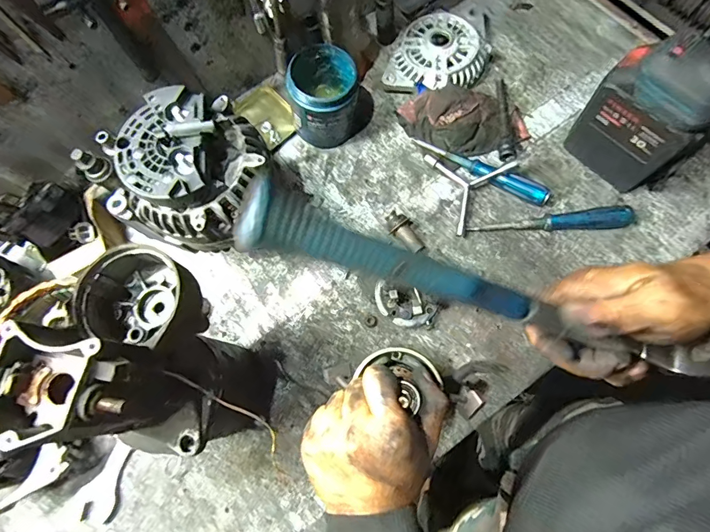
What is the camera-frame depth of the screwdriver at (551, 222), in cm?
51.1
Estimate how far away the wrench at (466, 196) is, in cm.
52.1
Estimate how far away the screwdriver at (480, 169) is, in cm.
54.0
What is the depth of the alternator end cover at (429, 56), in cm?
59.1
